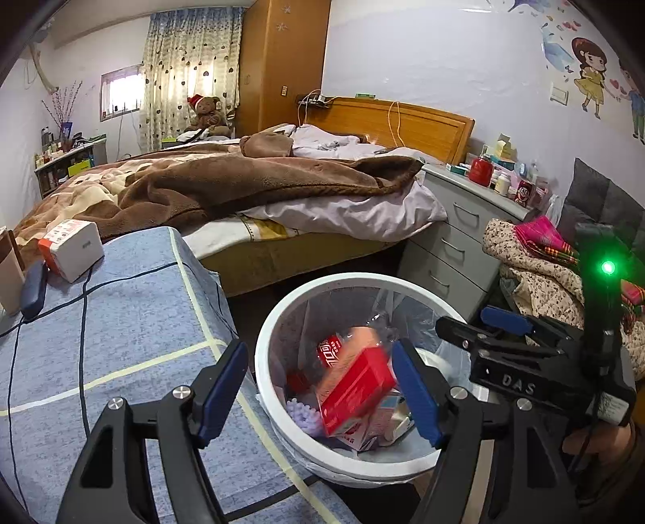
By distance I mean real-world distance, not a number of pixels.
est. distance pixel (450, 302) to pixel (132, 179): 132.3 cm.
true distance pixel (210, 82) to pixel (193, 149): 123.2 cm.
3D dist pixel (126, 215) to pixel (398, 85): 153.9 cm.
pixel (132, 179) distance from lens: 72.4 cm.
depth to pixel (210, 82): 170.4 cm.
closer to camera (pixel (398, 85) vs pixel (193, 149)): Pixel (398, 85).
